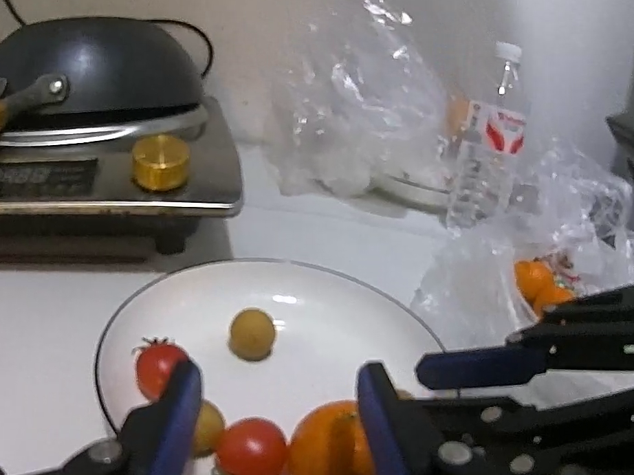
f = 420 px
Q1. If a flash went off at the camera, which object would its light reach last, the small yellow fruit located at column 250, row 331 or the orange located at column 331, row 465?
(1) the orange
(2) the small yellow fruit
A1. 2

Q2. Moving straight at a fixed speed, which of the orange located at column 331, row 465 or the small yellow fruit located at column 250, row 331 would take the camera fewer seconds to touch?
(1) the orange
(2) the small yellow fruit
A2. 1

Q3. If you rotated this photo by 180 degrees, would the red tomato located at column 250, row 455 be the lower of the two, compared with the small yellow fruit located at column 250, row 331?
(1) yes
(2) no
A3. 2

